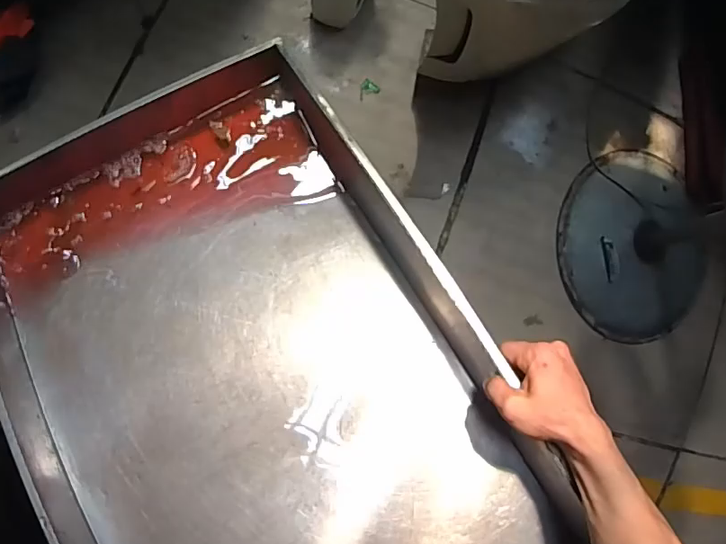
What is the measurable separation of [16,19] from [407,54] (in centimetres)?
92.3

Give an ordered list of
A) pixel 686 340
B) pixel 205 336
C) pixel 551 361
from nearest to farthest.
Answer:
pixel 551 361 < pixel 205 336 < pixel 686 340

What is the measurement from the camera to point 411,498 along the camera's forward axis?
54.7cm

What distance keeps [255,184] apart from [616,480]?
506 mm

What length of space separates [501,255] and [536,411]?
77.6cm

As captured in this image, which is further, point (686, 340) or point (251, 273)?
point (686, 340)

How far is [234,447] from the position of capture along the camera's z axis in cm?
56.0

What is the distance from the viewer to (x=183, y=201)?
0.641 meters

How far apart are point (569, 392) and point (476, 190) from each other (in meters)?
0.819

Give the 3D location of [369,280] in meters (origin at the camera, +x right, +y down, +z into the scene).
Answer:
(0.008, 0.009, 0.620)

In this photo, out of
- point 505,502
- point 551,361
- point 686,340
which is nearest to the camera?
point 551,361

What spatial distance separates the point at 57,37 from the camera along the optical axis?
1.037m

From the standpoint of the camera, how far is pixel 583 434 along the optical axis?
0.427m

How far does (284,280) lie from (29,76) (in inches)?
35.64

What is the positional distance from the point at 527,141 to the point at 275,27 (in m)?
0.647

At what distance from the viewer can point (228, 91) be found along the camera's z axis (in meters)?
0.642

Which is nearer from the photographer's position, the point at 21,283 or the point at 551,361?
the point at 551,361

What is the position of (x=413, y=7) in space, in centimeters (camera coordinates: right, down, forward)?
(13.8, -64.4, 125.3)

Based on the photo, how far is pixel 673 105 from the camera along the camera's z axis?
1281mm

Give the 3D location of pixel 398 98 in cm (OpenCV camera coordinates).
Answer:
(8.2, -38.3, 119.0)

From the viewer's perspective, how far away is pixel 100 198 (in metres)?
0.626

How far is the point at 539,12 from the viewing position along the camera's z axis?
31.93 inches
